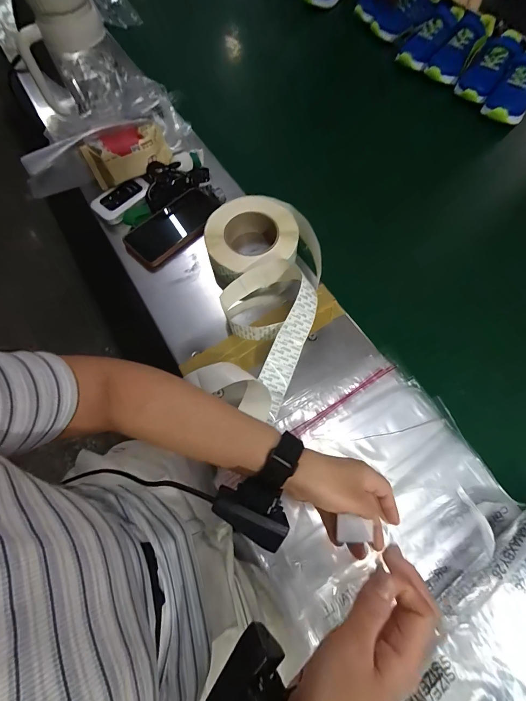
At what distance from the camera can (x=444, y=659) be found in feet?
0.889

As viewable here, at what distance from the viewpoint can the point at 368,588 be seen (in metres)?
0.230

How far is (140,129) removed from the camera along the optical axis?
0.493 meters

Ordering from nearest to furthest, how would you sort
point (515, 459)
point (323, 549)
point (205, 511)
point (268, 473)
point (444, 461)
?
point (268, 473) → point (323, 549) → point (444, 461) → point (205, 511) → point (515, 459)

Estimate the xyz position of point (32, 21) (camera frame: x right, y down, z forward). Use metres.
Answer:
(-0.350, -0.498, 0.462)

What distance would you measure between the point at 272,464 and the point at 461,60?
0.916 meters

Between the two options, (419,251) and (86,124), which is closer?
(86,124)

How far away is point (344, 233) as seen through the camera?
91.4cm

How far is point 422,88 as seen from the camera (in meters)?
0.725

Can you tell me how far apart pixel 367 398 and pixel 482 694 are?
0.866 feet

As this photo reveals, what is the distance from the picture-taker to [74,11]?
1.529 feet

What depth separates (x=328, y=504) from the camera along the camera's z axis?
283 millimetres

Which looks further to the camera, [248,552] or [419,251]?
[419,251]

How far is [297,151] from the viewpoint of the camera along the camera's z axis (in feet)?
3.581

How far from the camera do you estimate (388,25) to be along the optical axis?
759 millimetres

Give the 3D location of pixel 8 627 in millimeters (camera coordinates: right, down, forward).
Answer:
(-123, 134, 150)

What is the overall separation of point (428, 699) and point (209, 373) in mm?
363

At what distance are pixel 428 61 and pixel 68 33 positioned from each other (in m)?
0.713

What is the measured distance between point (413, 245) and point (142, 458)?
0.908 metres

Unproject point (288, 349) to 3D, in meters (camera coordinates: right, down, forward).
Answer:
(0.032, -0.002, 0.398)

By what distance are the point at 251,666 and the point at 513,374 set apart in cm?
79.3

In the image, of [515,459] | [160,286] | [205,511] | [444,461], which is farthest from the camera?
[515,459]

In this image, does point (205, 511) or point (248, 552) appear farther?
point (248, 552)
